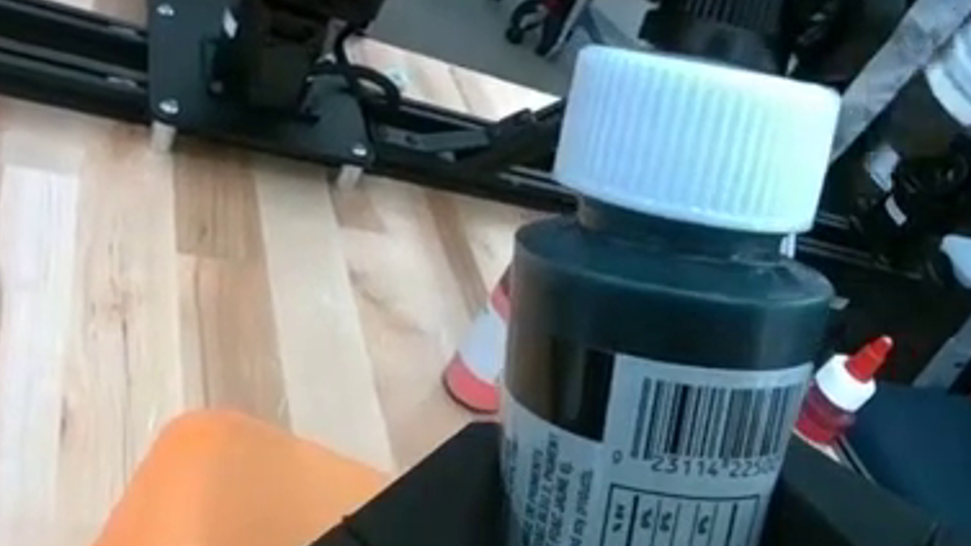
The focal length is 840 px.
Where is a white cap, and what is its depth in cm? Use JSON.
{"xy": [699, 137], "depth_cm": 7.8}
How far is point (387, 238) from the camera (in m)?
0.500
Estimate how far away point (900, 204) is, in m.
0.810
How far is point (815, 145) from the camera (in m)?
0.081
